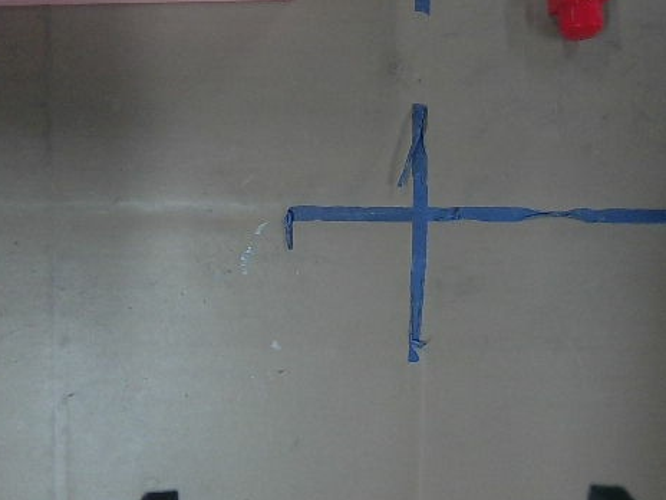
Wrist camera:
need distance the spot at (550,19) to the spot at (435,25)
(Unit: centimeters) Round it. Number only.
8

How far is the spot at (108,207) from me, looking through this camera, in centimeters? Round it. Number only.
45

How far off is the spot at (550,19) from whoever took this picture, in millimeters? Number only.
446

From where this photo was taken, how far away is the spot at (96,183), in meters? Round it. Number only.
0.45

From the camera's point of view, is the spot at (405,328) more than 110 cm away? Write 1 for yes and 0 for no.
0

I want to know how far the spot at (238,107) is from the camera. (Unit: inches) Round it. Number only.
18

